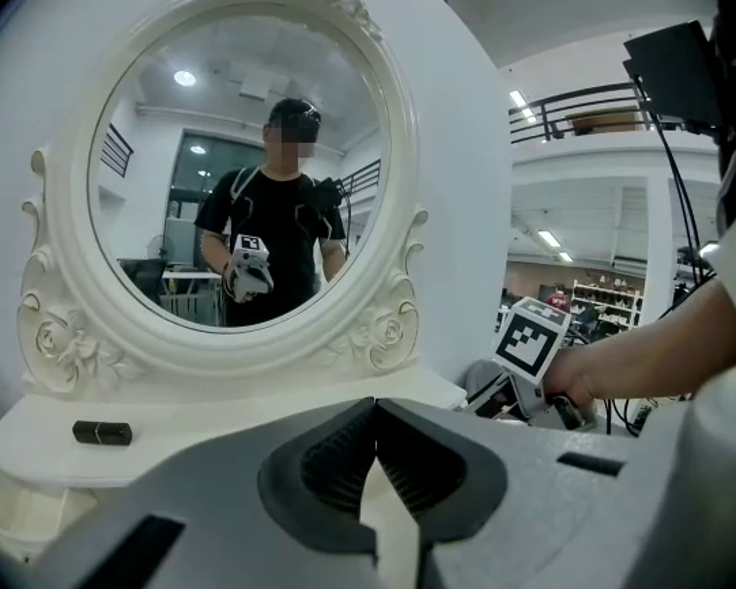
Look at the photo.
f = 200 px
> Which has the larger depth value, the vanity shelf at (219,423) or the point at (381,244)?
The point at (381,244)
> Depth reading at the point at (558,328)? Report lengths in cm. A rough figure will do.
~15 centimetres
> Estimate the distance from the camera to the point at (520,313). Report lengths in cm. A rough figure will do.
~18 centimetres
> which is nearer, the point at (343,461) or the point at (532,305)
The point at (343,461)
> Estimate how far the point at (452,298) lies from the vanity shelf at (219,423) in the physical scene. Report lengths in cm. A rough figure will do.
~53 centimetres
